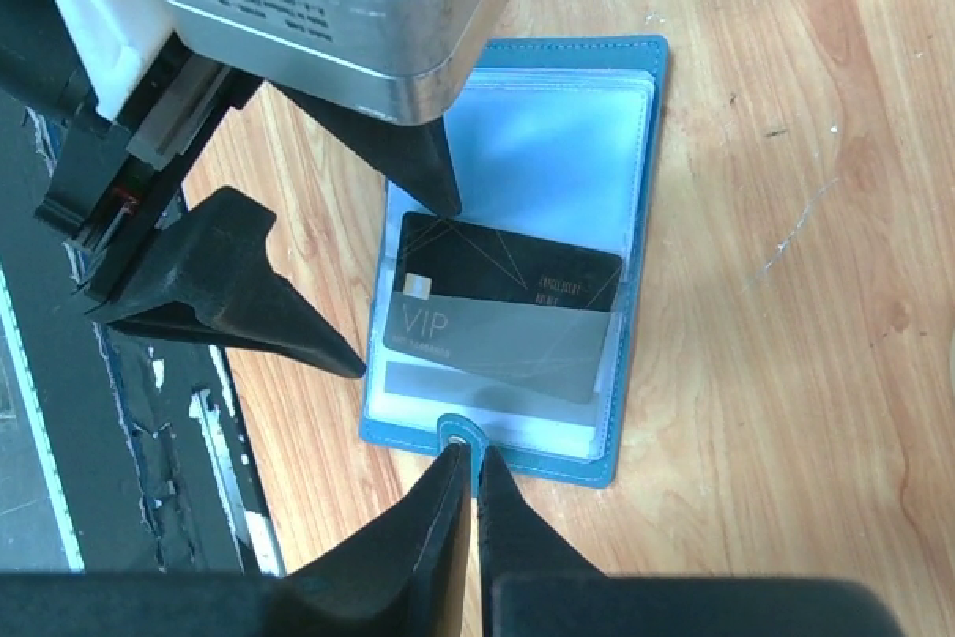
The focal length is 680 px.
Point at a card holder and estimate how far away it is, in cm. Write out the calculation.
Position in the image: (506, 289)
Opposite edges: (488, 437), (536, 39)
Apparent size = √((536 - 488)² + (437 - 39)²) = 401 px
Physical size ≈ 14.5 cm
Depth = focal length × physical size / apparent size = 680 × 14.5 / 401 = 24.6 cm
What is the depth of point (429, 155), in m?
0.213
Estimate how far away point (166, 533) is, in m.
0.324
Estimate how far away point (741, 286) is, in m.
0.230
